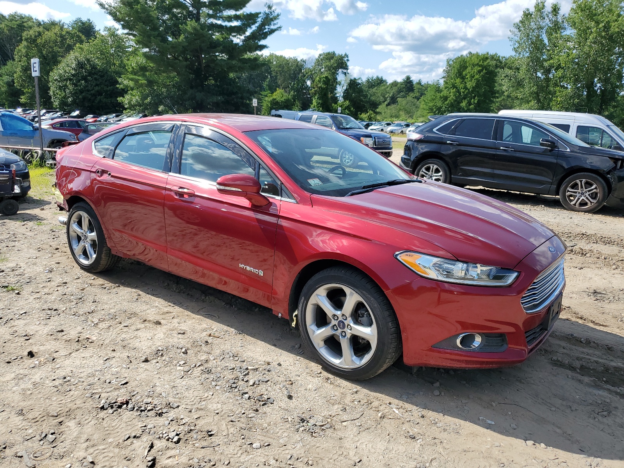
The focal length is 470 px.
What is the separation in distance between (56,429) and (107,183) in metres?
2.55

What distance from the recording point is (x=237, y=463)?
2.39m

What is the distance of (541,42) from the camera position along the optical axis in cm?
3662

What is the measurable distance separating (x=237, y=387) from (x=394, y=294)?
1200 mm

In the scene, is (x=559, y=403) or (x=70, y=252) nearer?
(x=559, y=403)

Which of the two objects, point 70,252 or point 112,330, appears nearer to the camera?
point 112,330

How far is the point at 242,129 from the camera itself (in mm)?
3807

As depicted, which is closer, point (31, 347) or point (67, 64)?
point (31, 347)

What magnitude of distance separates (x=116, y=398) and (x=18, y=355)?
3.52 ft

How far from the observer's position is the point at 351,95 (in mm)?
60406

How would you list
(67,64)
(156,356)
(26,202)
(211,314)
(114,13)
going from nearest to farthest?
(156,356), (211,314), (26,202), (114,13), (67,64)

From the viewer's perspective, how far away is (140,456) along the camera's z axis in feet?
7.91

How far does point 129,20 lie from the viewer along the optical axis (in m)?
28.3

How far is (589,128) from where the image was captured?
35.3ft

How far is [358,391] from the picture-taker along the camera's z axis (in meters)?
3.07

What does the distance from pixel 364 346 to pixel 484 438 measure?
3.03 ft

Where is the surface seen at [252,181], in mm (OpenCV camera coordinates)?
(-418, -368, 3307)

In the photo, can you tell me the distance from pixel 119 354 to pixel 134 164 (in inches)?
72.3

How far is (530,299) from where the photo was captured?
2.85m

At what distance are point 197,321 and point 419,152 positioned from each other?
769cm

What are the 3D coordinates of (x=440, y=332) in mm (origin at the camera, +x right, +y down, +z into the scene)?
(767, 586, 2785)

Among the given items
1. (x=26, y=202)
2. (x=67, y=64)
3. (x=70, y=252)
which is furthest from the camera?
(x=67, y=64)

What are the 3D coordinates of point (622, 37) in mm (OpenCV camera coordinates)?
(19766, -12536, 29812)
